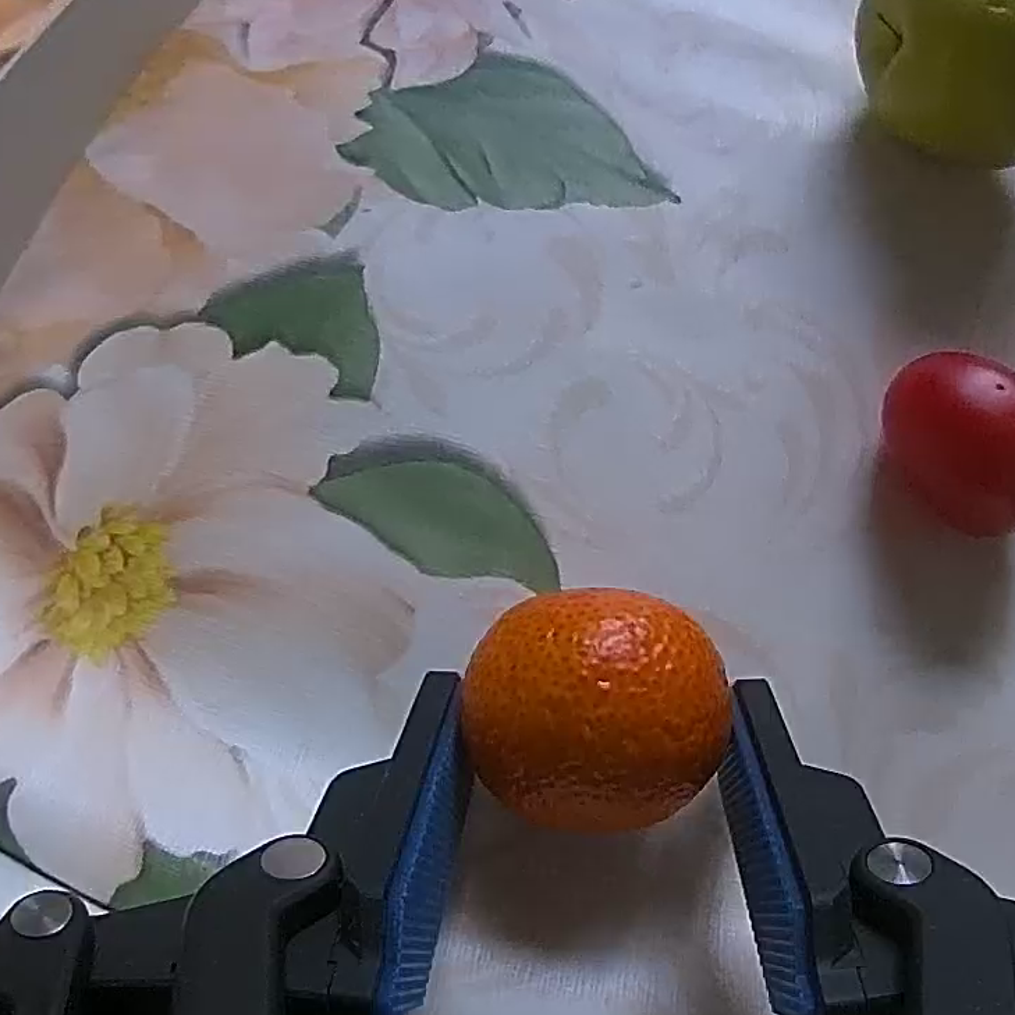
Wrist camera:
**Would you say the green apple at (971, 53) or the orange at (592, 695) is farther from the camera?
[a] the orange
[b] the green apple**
b

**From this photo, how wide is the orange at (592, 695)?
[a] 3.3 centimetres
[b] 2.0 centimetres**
a

